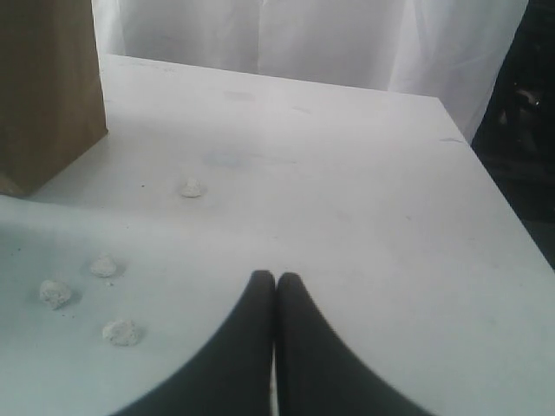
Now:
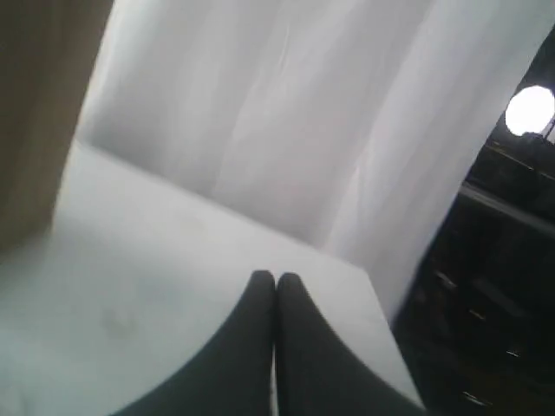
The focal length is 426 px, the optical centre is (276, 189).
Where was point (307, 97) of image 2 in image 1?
out of view
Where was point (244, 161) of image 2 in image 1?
[282, 6]
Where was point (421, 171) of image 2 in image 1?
out of view
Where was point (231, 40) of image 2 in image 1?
out of view
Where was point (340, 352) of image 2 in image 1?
on the gripper
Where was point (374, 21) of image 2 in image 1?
out of view
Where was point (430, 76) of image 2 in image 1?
out of view
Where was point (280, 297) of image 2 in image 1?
on the gripper
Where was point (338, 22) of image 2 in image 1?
out of view
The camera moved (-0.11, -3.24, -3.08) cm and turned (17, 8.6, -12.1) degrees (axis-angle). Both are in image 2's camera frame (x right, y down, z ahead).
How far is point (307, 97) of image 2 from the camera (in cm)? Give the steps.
Match in image 1: out of view, so can't triangulate
Depth by eye ≈ 73.2 cm
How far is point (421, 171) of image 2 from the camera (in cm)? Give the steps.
Match in image 1: out of view, so can't triangulate
Depth by eye ≈ 75.1 cm
